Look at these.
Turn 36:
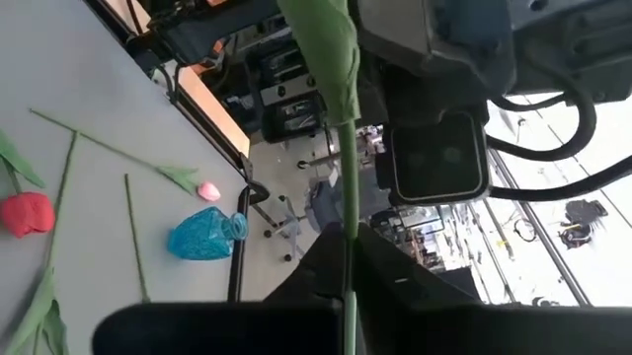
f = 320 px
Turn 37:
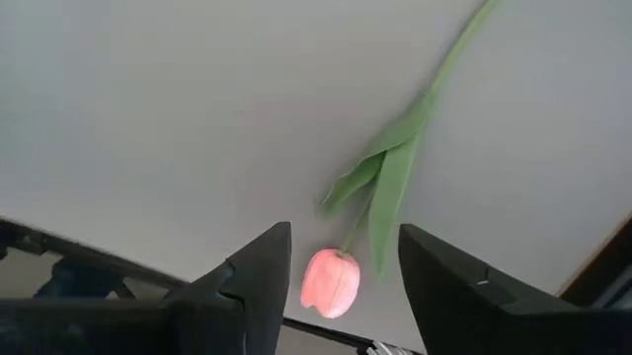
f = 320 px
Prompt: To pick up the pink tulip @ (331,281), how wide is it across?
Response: Just about 37 mm.

